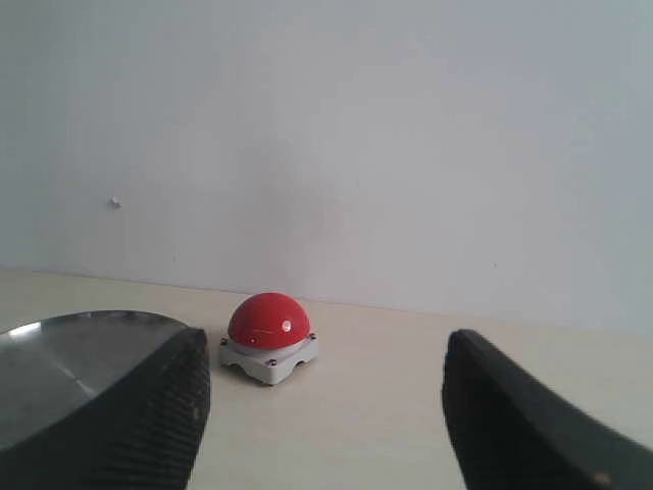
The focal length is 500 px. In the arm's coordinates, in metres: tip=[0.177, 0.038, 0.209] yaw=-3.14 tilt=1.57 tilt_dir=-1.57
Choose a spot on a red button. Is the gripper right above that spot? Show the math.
Red button: at (268, 320)
Where the gripper would land: below the picture
Offset right in the picture: about -0.055 m
Offset up in the picture: about 0.358 m
Picture right, in the arm's axes = (cos(yaw), sin(yaw)) = (cos(-3.14), sin(-3.14)) = (-1.000, -0.002)
Picture up, in the arm's axes = (-sin(yaw), cos(yaw)) = (0.002, -1.000)
Move = offset right * picture right + offset up * picture up = -0.055 * (-1.000, -0.002) + 0.358 * (0.002, -1.000) = (0.056, -0.358) m
Target = tip + move = (0.177, 0.038) + (0.056, -0.358) = (0.233, -0.320) m
Distance to move = sqrt(0.056^2 + (-0.358)^2) = 0.362 m
Lined up (within 0.02 m)? 0.362 >= 0.02, so no
